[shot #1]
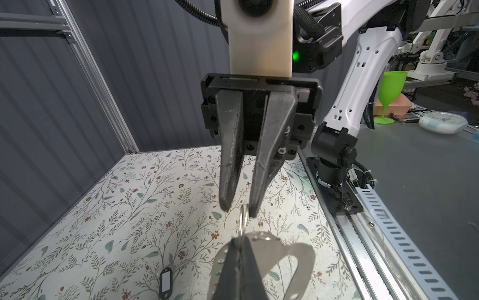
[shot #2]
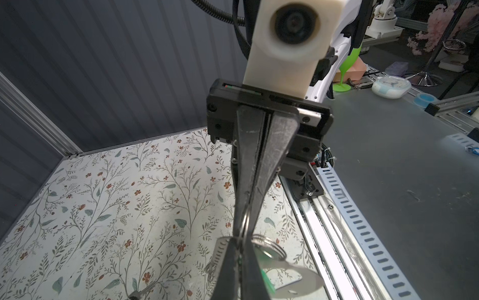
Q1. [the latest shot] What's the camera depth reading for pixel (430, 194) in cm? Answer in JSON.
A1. {"answer_cm": 36.5}

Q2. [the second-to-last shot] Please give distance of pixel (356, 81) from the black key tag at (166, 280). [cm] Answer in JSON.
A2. {"answer_cm": 51.5}

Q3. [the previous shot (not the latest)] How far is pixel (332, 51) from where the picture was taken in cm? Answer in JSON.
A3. {"answer_cm": 20.7}

